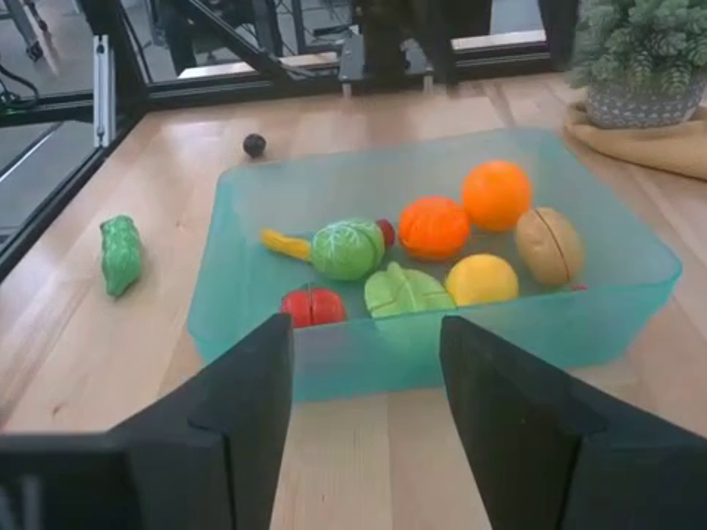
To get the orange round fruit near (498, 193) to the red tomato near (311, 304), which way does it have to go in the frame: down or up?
down
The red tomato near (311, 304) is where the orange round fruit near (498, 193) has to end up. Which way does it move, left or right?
left
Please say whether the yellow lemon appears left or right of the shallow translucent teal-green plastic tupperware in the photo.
left
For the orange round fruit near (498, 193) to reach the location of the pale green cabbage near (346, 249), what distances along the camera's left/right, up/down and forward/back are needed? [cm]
left 11.1 centimeters; down 4.1 centimeters; back 1.7 centimeters
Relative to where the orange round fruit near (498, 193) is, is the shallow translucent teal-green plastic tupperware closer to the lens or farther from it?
closer
